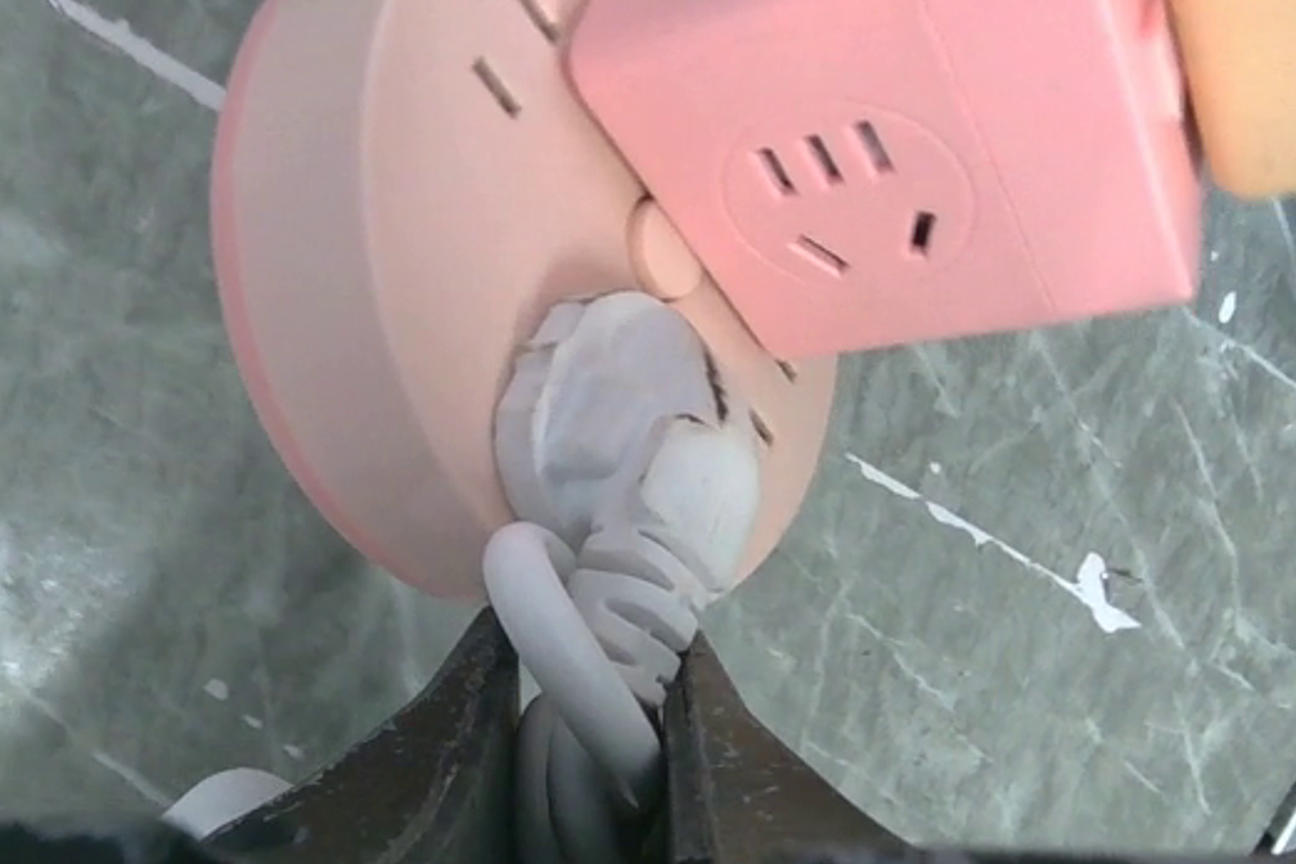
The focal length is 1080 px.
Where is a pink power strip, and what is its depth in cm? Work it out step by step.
Location: (877, 85)
Endpoints: (609, 135), (1188, 135)
Span in pixels = 1188 − 609 = 579 px
True span ≈ 6.3 cm
Distance = focal length × true span ÷ span in pixels = 1080 × 6.3 ÷ 579 = 11.8 cm
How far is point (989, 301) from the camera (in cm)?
12.7
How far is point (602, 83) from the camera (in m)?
0.123
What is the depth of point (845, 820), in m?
0.082
